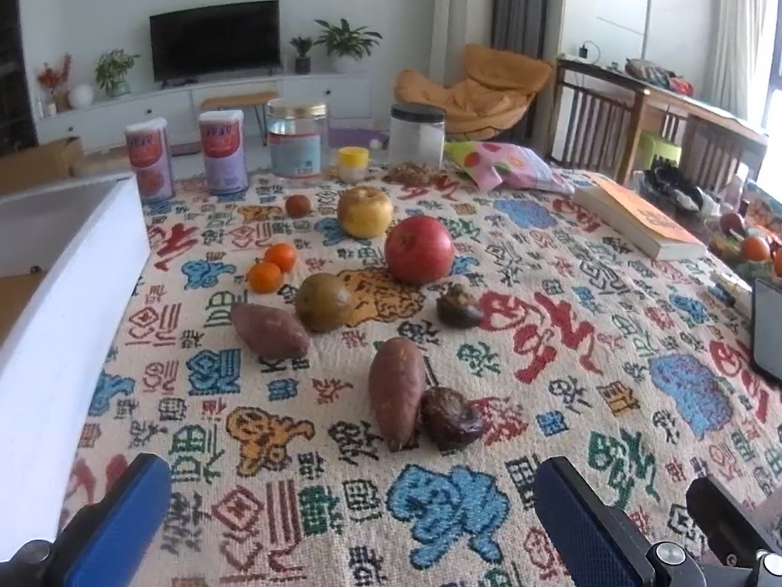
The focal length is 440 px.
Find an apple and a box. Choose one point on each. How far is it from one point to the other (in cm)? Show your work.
Apple: pixel (420, 246), depth ≈ 39.4 cm
Box: pixel (49, 163), depth ≈ 219.2 cm
Offset in the image plane ≈ 224.9 cm
Depth offset = 219.2 - 39.4 = 179.8 cm
Distance = √(offset in the image plane² + depth offset²) = √(224.9² + 179.8²) = 287.9 cm
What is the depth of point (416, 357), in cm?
30.2
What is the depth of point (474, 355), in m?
0.354
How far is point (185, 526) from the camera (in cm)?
23.4
